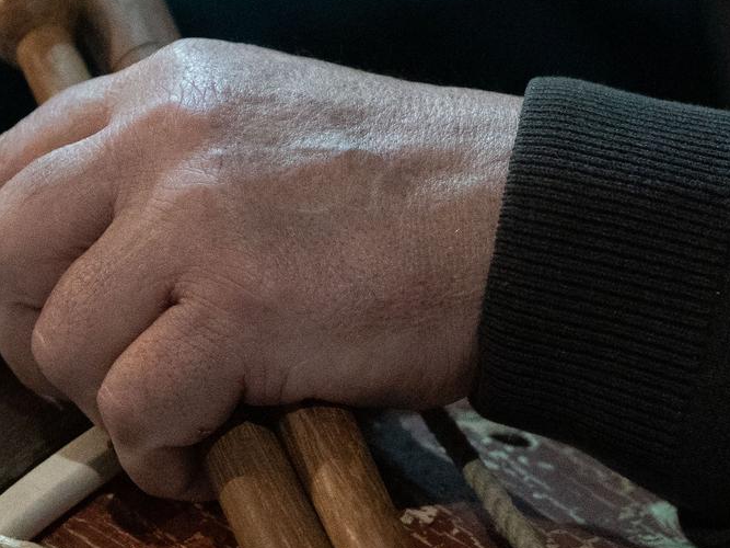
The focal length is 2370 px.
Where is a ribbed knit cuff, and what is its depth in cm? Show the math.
Pixel: (612, 270)
Endpoints: (586, 449), (629, 94)
Size in pixels = sqrt((629 - 586)**2 + (449 - 94)**2) = 358 px
True size ~ 7.4 cm
Depth = focal length * true size / size in pixels = 2370 * 7.4 / 358 = 49.0 cm
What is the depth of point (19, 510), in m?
0.521
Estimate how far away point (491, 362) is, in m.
0.501
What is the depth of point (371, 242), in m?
0.495
